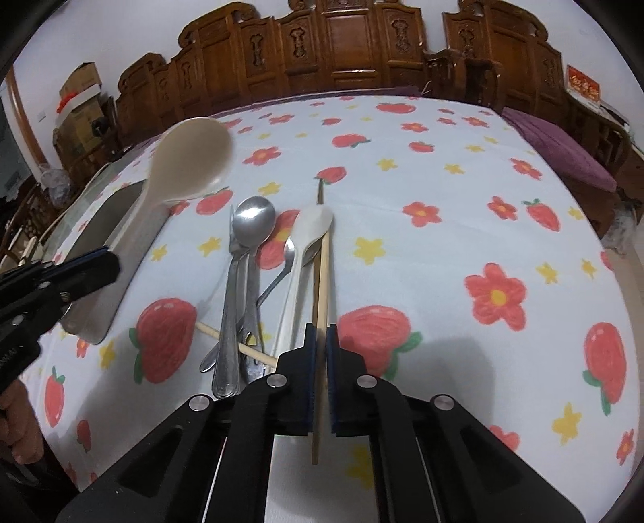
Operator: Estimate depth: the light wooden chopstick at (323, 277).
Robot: 16.3 centimeters
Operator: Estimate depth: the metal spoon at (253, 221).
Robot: 20.2 centimeters
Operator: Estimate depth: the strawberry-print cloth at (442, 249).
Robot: 17.8 centimeters
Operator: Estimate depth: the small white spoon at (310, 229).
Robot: 18.6 centimeters
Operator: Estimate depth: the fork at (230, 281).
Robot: 19.0 centimeters
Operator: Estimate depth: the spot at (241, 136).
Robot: 40.1 centimeters
